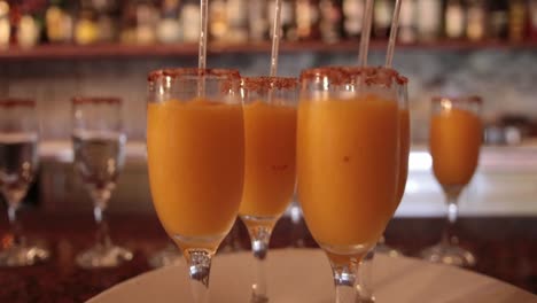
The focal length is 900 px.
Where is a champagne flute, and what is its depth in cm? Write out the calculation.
Location: (99, 170)
Edges: (96, 98), (103, 266)
Span in the image = sqrt((103 - 96)^2 + (266 - 98)^2) = 168 px
Actual span: about 16.1 cm
Distance from the camera = focal length * actual span / span in the image = 900 * 16.1 / 168 = 86.3 cm
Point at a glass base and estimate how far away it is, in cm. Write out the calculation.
Location: (103, 257)
Edges: (76, 259), (132, 254)
Span in the image = sqrt((132 - 76)^2 + (259 - 254)^2) = 56 px
Actual span: about 5.0 cm
Distance from the camera = focal length * actual span / span in the image = 900 * 5.0 / 56 = 80.4 cm
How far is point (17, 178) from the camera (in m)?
0.84
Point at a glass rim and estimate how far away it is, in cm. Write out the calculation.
Location: (193, 72)
Edges: (148, 74), (240, 74)
Span in the image = 240 - 148 = 92 px
Actual span: about 6.4 cm
Distance from the camera = focal length * actual span / span in the image = 900 * 6.4 / 92 = 62.6 cm
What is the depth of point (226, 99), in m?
0.63
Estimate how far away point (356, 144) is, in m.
0.60
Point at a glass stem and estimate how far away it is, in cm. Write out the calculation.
Location: (451, 215)
Edges: (449, 245), (453, 186)
Span in the image = sqrt((453 - 449)^2 + (245 - 186)^2) = 59 px
Actual span: about 5.9 cm
Distance from the camera = focal length * actual span / span in the image = 900 * 5.9 / 59 = 90.0 cm
